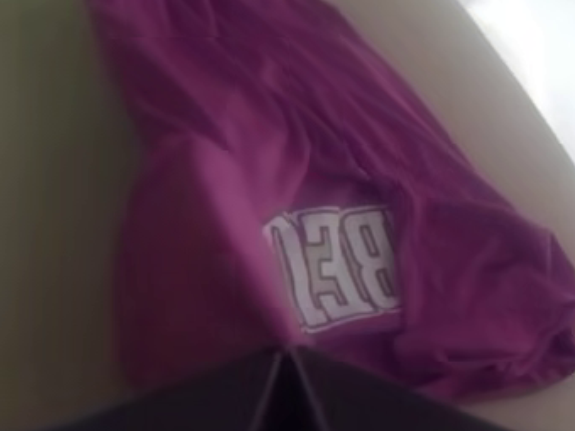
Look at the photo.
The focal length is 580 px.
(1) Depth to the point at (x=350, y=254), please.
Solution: 16.6 in.
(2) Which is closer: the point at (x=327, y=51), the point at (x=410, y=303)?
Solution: The point at (x=410, y=303).
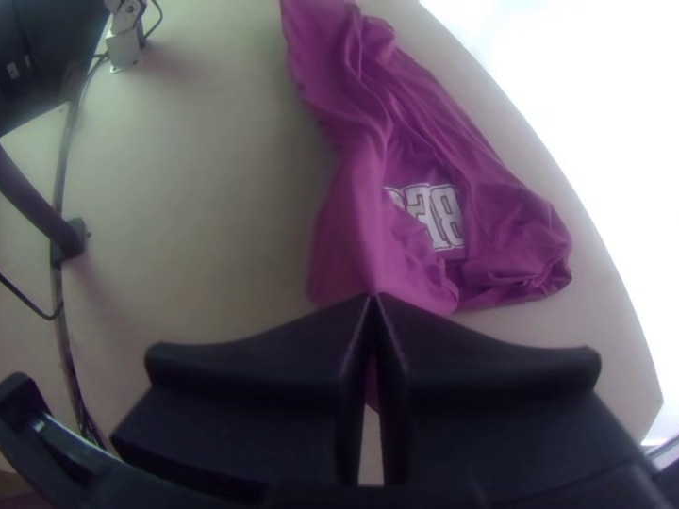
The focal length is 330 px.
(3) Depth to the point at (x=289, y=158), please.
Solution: 14.5 in.
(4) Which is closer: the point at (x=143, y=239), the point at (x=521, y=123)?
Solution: The point at (x=143, y=239).
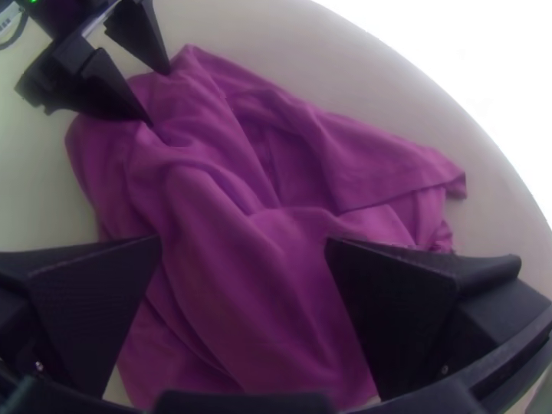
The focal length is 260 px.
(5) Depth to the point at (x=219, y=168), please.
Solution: 5.6 in.
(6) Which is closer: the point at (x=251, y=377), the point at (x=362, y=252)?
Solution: The point at (x=362, y=252).
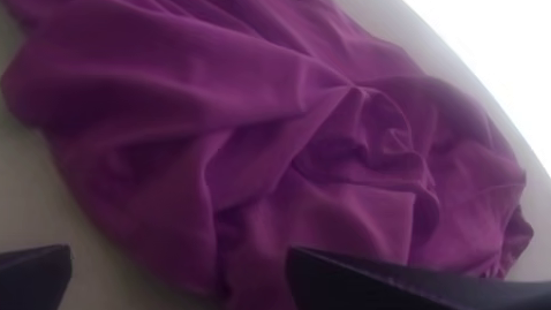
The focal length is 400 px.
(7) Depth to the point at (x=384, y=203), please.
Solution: 6.1 in.
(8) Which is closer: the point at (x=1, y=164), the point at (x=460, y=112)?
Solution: The point at (x=1, y=164).
